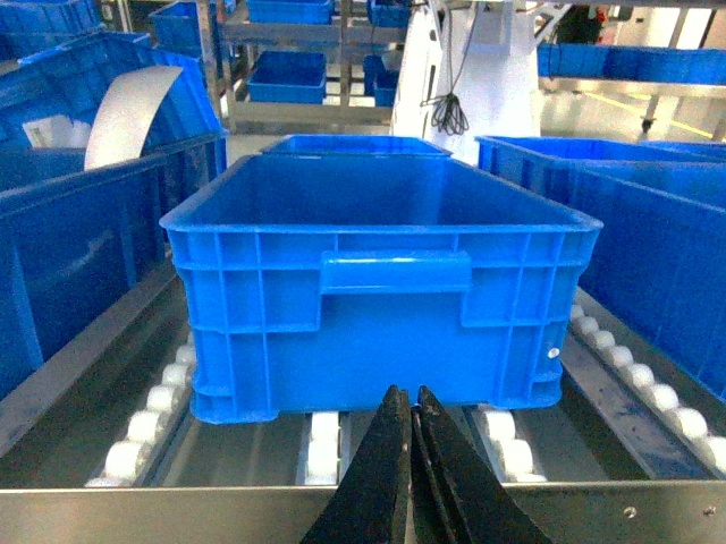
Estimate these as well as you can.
The range from the camera to the surface at 625,192 is 21.3 inches.
Comparing the surface at 220,145 and the surface at 441,205, the smaller distance from the camera belongs to the surface at 441,205.
The distance from the camera to the surface at 482,511 is 2.5 inches.
The distance from the camera to the surface at 584,404 comes out to 14.8 inches.
As far as I can tell, the surface at 16,371 is 14.8 inches from the camera.
The surface at 626,494 appears at a camera distance of 11.6 inches.
